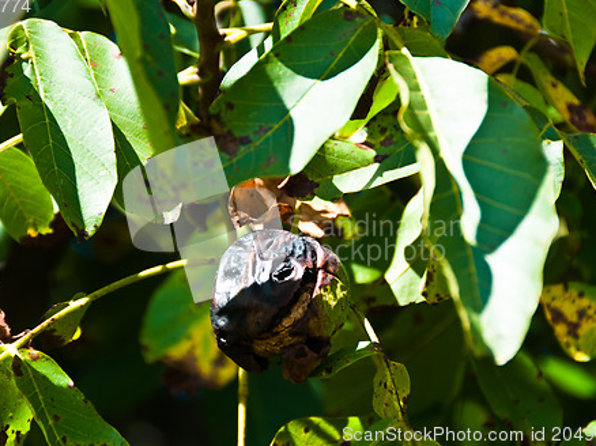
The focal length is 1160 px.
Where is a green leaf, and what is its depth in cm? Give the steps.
Position in the image: (481, 196)
Endpoints: (448, 60), (516, 351)
Apparent size = sqrt((516 - 448)^2 + (351 - 60)^2) = 299 px
Real size: about 8.0 cm
Depth = focal length * real size / apparent size = 1160 * 8.0 / 299 = 31.0 cm
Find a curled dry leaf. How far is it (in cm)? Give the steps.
Position in the image: (282, 207)
Endpoints: (230, 197), (349, 215)
Apparent size = sqrt((349 - 230)^2 + (215 - 197)^2) = 120 px
Real size: about 4.2 cm
Depth = focal length * real size / apparent size = 1160 * 4.2 / 120 = 40.6 cm
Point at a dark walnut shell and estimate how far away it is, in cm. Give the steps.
Position in the image: (278, 302)
Endpoints: (280, 230), (285, 377)
Apparent size = sqrt((285 - 280)^2 + (377 - 230)^2) = 147 px
Real size: about 4.6 cm
Depth = focal length * real size / apparent size = 1160 * 4.6 / 147 = 36.3 cm
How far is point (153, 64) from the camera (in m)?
0.306
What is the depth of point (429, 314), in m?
0.531
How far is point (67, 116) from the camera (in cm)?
36.8
